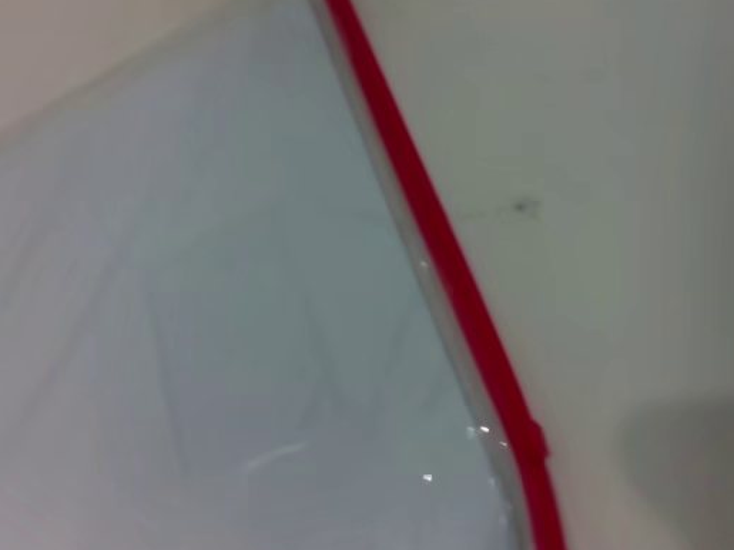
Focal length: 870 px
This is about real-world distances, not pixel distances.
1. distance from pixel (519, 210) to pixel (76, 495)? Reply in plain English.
As the crow flies, pixel (519, 210) to pixel (76, 495) is 19.1 cm.
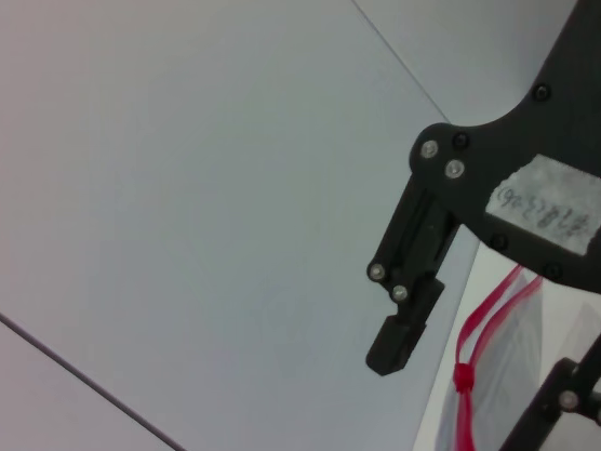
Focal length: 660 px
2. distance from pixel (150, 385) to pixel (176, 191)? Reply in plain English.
As the crow flies, pixel (150, 385) to pixel (176, 191) is 12.0 cm.
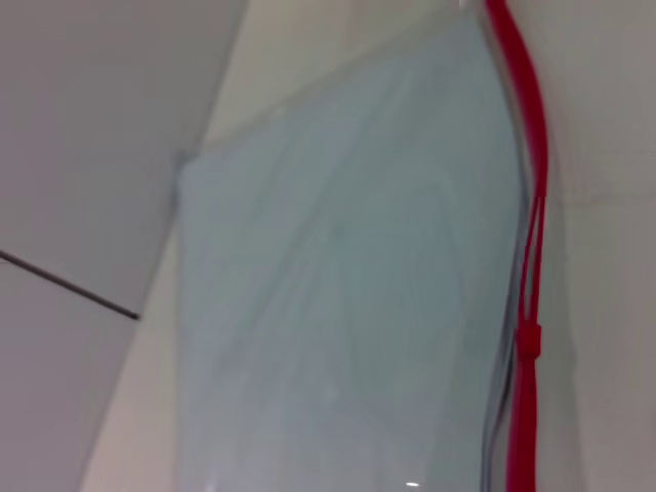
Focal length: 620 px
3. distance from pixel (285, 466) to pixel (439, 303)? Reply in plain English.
As the crow flies, pixel (285, 466) to pixel (439, 303) is 10.5 cm.
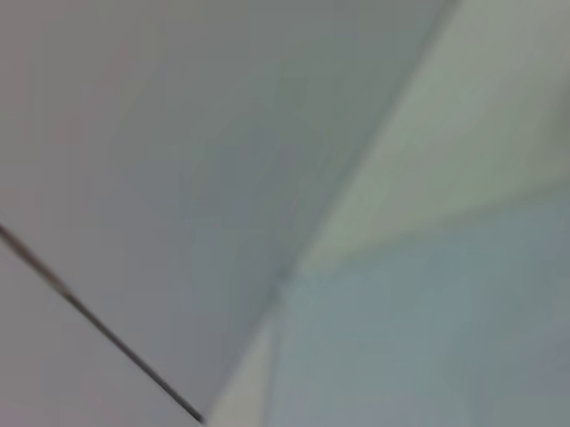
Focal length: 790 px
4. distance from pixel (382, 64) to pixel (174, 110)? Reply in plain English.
As the crow flies, pixel (382, 64) to pixel (174, 110) is 20.1 cm.
